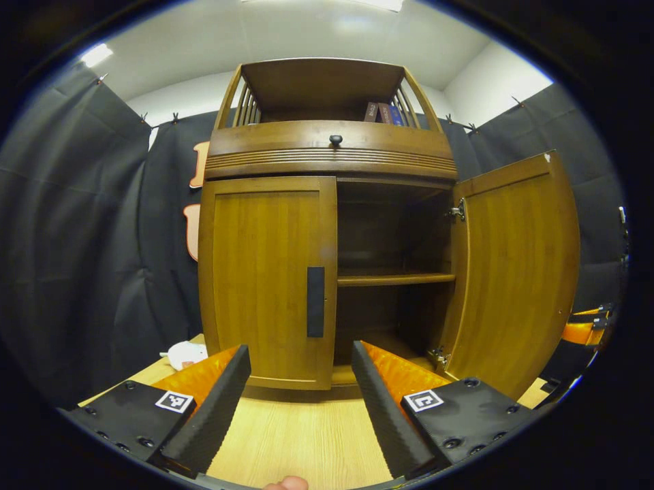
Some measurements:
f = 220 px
In this photo, of the surface at (340, 88) and the surface at (202, 399), the one closer to the camera is the surface at (202, 399).
The estimated distance from the surface at (400, 207) to the surface at (340, 88) is 63.6 cm.
The range from the camera to the surface at (152, 122) is 94.0 cm.
In camera coordinates, the surface at (166, 254) has a depth of 96.3 cm.
From the viewpoint of this photo, the surface at (191, 388) is 7.0 cm away.
Looking through the camera, the surface at (400, 207) is about 79.3 cm away.
The estimated depth of the surface at (238, 120) from the camera is 60.5 cm.
